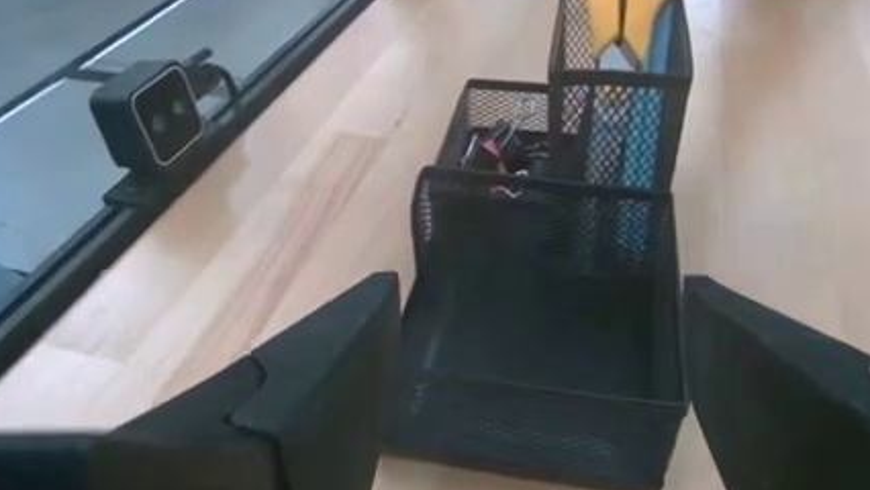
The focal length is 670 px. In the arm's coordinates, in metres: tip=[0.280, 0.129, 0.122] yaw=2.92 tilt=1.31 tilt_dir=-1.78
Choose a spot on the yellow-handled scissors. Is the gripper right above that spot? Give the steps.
Yellow-handled scissors: at (623, 11)
Where the gripper would land: below the image
Offset right in the image ~ 0.052 m
Offset up in the image ~ 0.218 m
Image right, in the arm's axes = (cos(yaw), sin(yaw)) = (cos(2.92), sin(2.92)) = (-0.976, 0.220)
Image up, in the arm's axes = (-sin(yaw), cos(yaw)) = (-0.220, -0.976)
Move = offset right * image right + offset up * image up = 0.052 * (-0.976, 0.220) + 0.218 * (-0.220, -0.976) = (-0.099, -0.201) m
Target = tip + move = (0.280, 0.129) + (-0.099, -0.201) = (0.181, -0.072) m
Length of the move = sqrt((-0.099)**2 + (-0.201)**2) = 0.224 m
Lined up (within 0.02 m)? 0.224 >= 0.02, so no
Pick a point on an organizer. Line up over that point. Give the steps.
Organizer: at (558, 235)
Where the gripper would land: below the image
Offset right in the image ~ 0.017 m
Offset up in the image ~ 0.145 m
Image right, in the arm's axes = (cos(yaw), sin(yaw)) = (cos(2.92), sin(2.92)) = (-0.976, 0.220)
Image up, in the arm's axes = (-sin(yaw), cos(yaw)) = (-0.220, -0.976)
Move = offset right * image right + offset up * image up = 0.017 * (-0.976, 0.220) + 0.145 * (-0.220, -0.976) = (-0.048, -0.138) m
Target = tip + move = (0.280, 0.129) + (-0.048, -0.138) = (0.232, -0.009) m
Length of the move = sqrt((-0.048)**2 + (-0.138)**2) = 0.146 m
Lined up before the move (within 0.02 m)? 0.146 >= 0.02, so no
